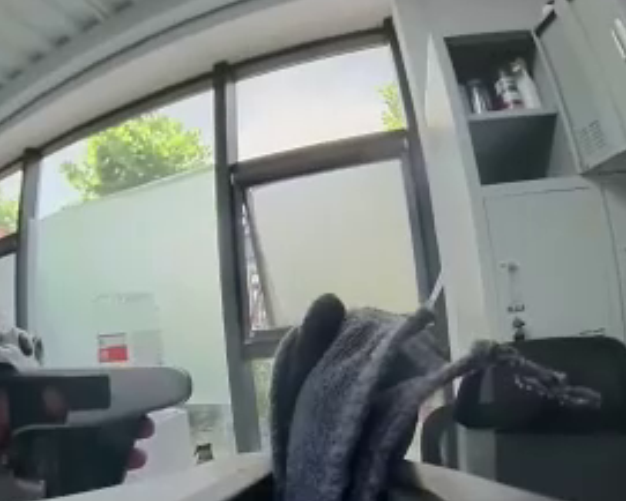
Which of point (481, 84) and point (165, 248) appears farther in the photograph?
point (165, 248)

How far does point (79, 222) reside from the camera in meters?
2.03

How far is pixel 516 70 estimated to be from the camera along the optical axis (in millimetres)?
875

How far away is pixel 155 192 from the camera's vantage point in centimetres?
189.6

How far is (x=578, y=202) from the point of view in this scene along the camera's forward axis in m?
0.69

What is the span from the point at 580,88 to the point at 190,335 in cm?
181.1

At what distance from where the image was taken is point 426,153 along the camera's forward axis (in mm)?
1402

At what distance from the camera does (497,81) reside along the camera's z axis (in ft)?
2.95

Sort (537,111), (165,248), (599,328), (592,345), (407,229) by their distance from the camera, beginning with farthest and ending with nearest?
(165,248), (407,229), (537,111), (599,328), (592,345)

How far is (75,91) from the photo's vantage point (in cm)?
182.6

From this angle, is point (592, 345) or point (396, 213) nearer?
point (592, 345)

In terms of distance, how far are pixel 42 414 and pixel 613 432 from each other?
31.07 inches

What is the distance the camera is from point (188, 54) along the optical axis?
1.75 metres

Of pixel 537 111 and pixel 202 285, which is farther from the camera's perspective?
pixel 202 285

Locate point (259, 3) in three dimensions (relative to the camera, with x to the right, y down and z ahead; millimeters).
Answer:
(-260, -1229, 1554)

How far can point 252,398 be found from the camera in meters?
1.56

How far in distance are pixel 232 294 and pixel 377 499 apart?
1586mm

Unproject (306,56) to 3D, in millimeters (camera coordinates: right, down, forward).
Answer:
(-38, -1065, 1808)

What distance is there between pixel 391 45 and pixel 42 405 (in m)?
1.96

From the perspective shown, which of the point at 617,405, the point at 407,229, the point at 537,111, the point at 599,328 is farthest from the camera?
the point at 407,229

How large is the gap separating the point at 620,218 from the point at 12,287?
10.563 ft

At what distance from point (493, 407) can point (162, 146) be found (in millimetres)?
2041

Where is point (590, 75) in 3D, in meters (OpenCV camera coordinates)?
(0.620, -0.408, 0.632)
